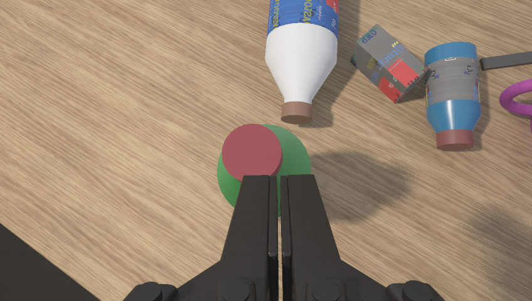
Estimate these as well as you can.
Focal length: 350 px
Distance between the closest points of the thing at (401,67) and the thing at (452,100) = 0.4 centimeters
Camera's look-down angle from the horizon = 77°
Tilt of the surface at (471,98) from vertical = 70°
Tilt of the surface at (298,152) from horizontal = 64°
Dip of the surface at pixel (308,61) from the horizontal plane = 34°
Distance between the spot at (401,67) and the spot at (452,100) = 5.2 centimeters
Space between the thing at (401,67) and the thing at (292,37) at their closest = 1.6 centimeters
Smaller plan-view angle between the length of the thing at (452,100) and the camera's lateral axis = 87°
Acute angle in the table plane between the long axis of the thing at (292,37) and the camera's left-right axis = 85°
